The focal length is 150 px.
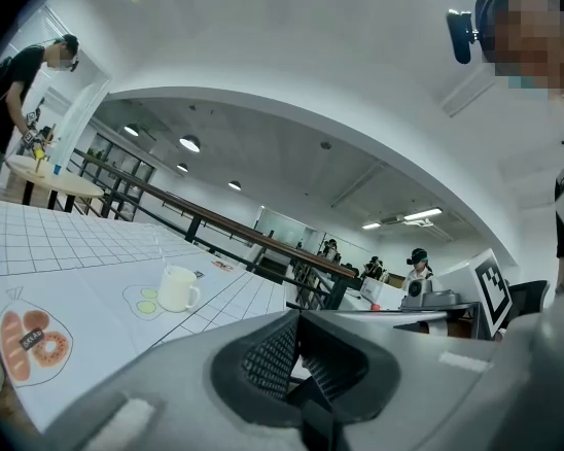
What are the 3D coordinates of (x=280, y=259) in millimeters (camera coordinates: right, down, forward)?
(-76, 1473, 6531)

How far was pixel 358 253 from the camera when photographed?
4911 mm

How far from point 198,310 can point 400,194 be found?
4.649 metres

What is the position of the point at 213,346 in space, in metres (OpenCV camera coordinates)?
(-0.036, 0.060, 0.063)

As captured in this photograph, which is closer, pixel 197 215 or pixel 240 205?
pixel 197 215

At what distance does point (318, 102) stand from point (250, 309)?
5.506 ft

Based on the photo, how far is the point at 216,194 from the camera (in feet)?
17.216

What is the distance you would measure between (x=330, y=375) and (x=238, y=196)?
18.112ft

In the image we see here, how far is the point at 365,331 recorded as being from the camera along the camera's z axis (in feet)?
0.213

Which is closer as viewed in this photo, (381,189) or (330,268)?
(330,268)

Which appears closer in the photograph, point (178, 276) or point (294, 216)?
point (178, 276)

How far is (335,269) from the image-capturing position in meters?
1.103

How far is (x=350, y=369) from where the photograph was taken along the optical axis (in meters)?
0.054

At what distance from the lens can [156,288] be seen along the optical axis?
359 millimetres

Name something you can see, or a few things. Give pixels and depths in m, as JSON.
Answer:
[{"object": "cup", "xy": [179, 287], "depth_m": 0.321}]

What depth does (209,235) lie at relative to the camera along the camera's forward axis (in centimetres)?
605.3

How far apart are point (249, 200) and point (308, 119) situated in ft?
13.584

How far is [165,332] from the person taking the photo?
0.745 ft
